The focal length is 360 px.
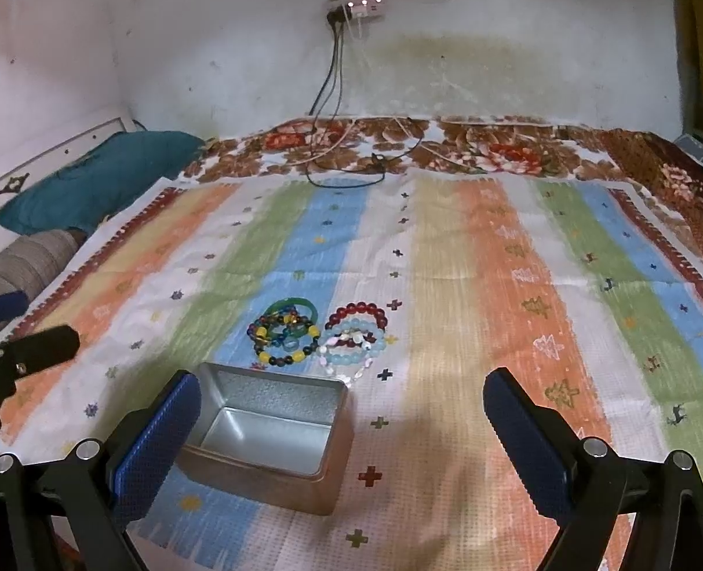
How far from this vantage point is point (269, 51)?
95.4 cm

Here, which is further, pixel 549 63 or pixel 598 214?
pixel 549 63

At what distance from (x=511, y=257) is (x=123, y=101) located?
4.891 ft

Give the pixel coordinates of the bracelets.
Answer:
(312, 335)

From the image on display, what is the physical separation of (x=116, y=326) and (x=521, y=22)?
1.251 metres

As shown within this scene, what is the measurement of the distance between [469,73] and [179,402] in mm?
1126

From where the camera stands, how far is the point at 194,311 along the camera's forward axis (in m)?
0.472

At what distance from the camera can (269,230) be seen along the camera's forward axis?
0.654 meters

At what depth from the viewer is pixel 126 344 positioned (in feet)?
1.367

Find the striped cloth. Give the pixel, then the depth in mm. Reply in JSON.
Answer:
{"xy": [523, 305], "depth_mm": 423}

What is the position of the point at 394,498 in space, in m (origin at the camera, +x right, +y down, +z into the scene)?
(0.034, 0.170, 0.246)

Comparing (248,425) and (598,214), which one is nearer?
(248,425)

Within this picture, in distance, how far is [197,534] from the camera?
21.5 centimetres

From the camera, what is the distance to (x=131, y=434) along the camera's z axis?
72mm

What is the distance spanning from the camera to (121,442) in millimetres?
68

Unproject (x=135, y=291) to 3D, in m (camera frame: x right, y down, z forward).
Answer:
(-0.364, 0.011, 0.523)

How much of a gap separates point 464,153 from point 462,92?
250mm

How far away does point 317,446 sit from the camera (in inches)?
11.63
